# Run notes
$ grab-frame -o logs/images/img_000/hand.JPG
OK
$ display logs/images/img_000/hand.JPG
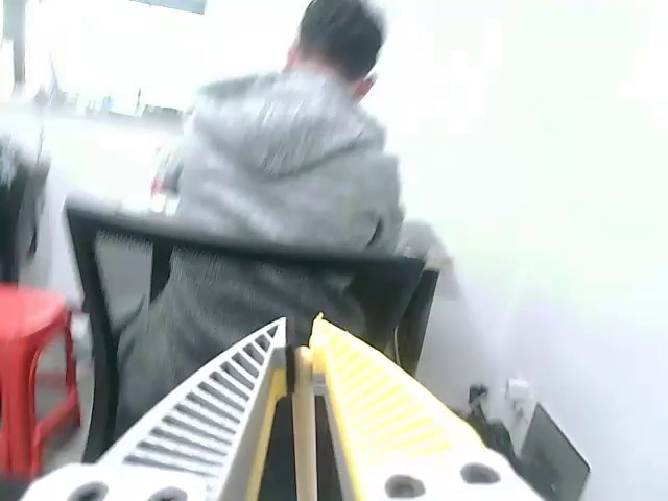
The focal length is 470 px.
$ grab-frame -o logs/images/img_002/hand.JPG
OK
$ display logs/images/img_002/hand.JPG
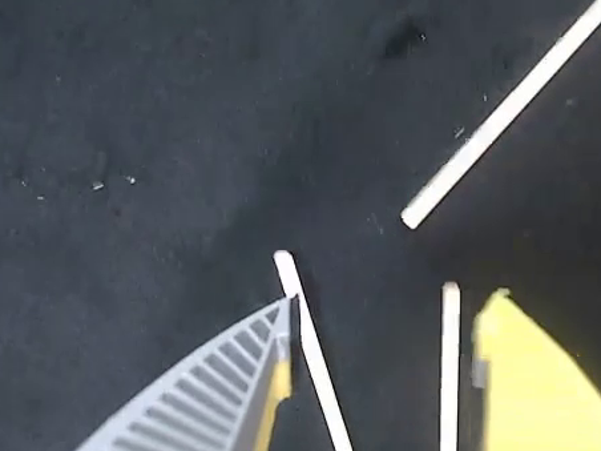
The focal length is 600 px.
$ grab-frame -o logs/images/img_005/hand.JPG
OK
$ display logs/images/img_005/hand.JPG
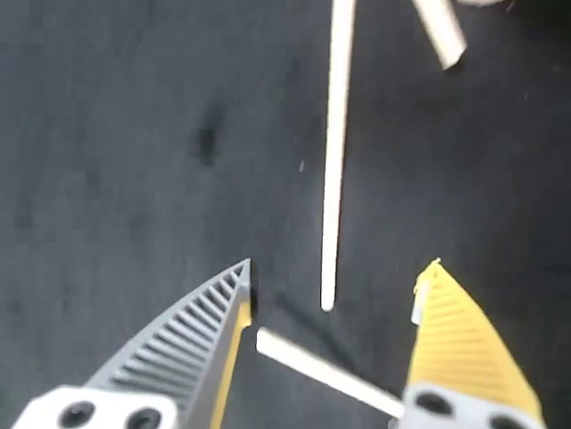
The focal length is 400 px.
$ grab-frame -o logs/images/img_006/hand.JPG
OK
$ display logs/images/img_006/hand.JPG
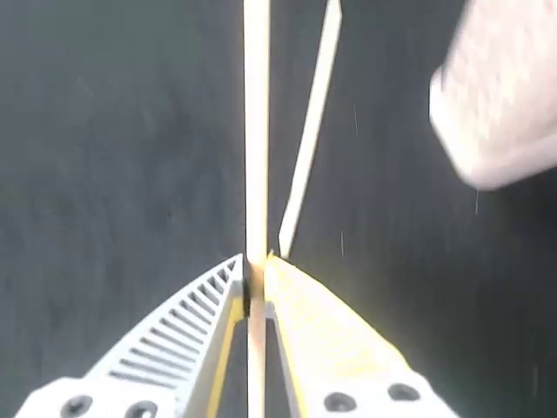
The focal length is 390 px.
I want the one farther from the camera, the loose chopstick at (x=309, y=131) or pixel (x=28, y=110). Pixel (x=28, y=110)
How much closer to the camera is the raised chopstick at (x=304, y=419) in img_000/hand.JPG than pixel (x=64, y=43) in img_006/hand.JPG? 21 cm
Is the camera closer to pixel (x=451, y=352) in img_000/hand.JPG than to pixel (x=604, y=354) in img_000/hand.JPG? No
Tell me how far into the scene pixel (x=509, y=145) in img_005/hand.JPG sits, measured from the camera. 15 cm
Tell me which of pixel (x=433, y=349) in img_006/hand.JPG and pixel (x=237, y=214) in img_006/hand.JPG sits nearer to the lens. Pixel (x=433, y=349) in img_006/hand.JPG
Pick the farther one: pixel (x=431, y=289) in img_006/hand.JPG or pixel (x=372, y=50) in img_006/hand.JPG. Pixel (x=372, y=50) in img_006/hand.JPG
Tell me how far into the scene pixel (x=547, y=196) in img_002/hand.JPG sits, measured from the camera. 21 cm
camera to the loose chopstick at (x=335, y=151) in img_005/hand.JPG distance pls 16 cm
